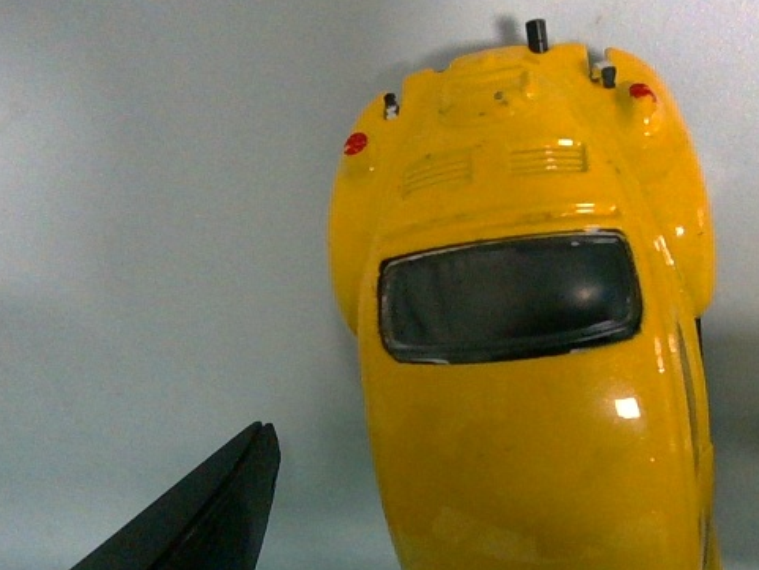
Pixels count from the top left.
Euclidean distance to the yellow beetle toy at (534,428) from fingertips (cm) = 4
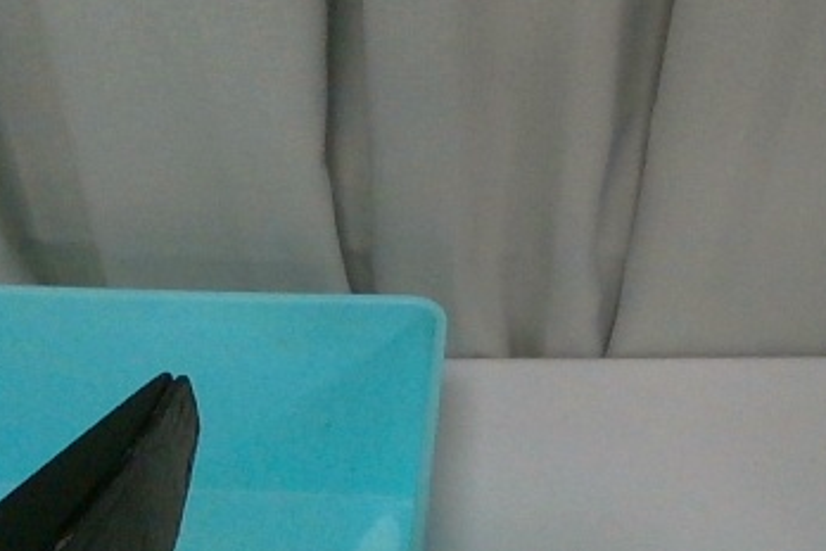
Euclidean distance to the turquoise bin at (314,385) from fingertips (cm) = 29
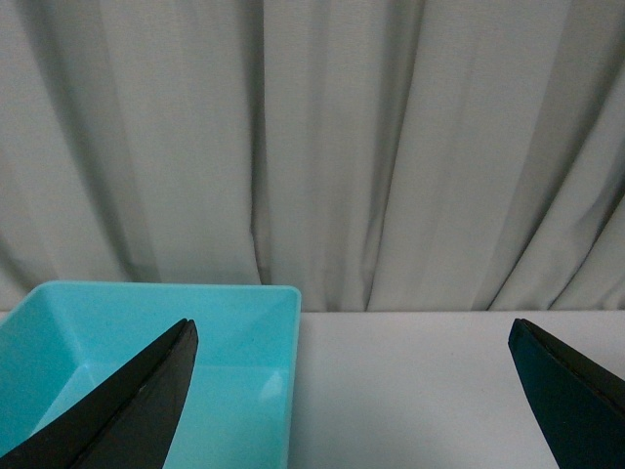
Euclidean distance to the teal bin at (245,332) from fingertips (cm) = 30
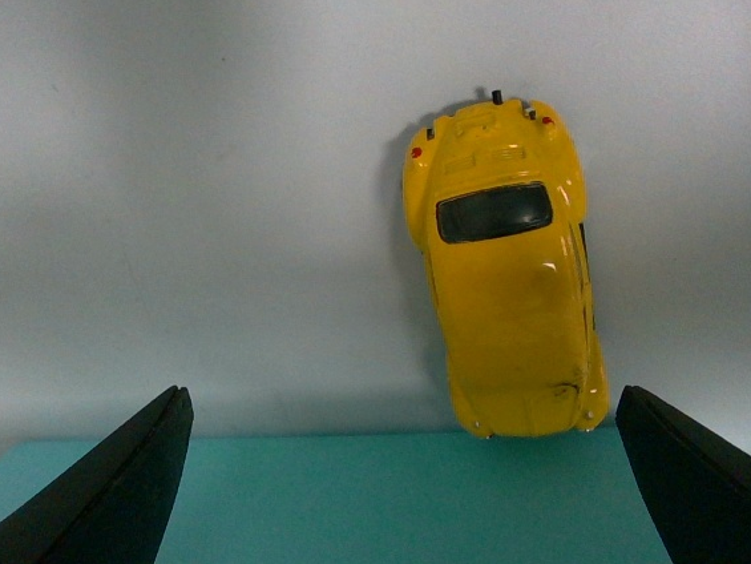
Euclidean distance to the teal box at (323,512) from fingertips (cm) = 9
